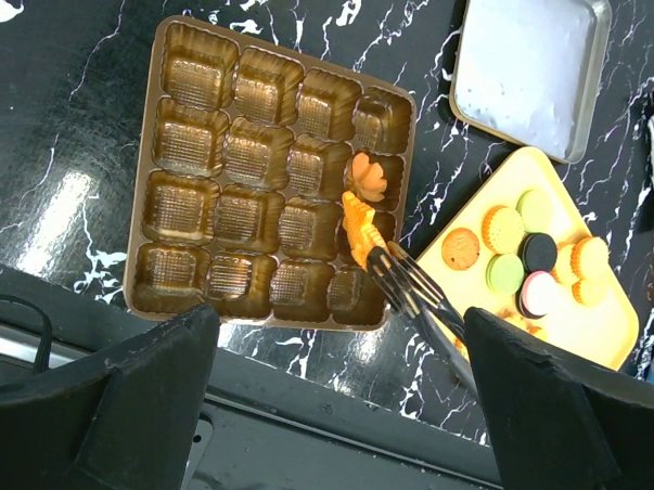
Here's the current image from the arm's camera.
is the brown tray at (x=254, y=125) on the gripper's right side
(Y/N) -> N
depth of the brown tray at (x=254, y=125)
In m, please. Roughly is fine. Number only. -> 0.31
